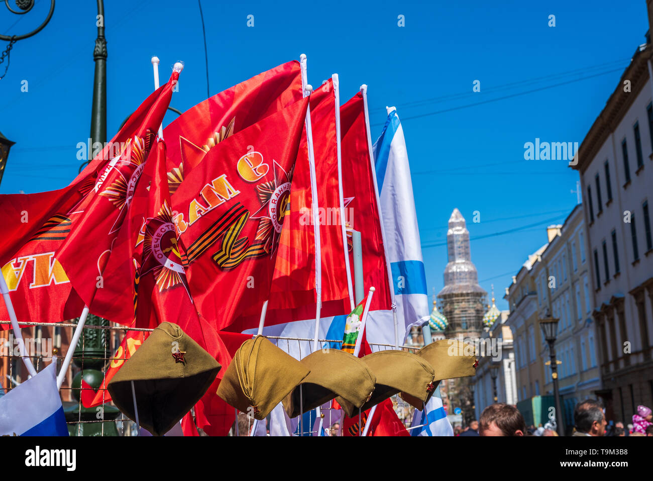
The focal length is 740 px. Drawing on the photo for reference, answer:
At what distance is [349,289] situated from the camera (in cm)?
785

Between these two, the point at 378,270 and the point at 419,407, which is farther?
the point at 378,270

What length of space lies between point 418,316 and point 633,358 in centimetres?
2677

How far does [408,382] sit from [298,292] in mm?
2366

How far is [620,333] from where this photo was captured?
34.2 m

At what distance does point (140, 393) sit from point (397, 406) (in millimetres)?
4673

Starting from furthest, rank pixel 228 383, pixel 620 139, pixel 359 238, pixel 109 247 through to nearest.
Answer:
pixel 620 139 > pixel 359 238 > pixel 109 247 > pixel 228 383

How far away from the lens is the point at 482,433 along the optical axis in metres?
4.68

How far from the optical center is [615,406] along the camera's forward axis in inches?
1388

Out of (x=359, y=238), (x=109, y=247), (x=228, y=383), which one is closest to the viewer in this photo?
(x=228, y=383)

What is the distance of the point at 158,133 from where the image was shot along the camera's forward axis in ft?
21.7

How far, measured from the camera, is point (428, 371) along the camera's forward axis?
219 inches

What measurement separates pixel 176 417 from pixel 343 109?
18.6ft

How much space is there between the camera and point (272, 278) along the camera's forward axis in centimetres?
701

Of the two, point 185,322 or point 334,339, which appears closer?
point 185,322

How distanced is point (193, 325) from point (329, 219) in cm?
276

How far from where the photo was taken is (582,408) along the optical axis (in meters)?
5.56

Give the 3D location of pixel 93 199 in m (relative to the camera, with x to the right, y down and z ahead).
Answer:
(-1.83, -0.32, 5.83)

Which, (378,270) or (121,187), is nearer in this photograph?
(121,187)

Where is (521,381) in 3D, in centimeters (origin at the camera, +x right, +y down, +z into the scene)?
(1883, 1362, 7162)

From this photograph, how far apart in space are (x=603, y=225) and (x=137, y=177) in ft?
112

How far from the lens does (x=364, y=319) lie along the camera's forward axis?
21.8ft

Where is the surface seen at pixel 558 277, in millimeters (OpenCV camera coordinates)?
(16024, 2569, 51312)
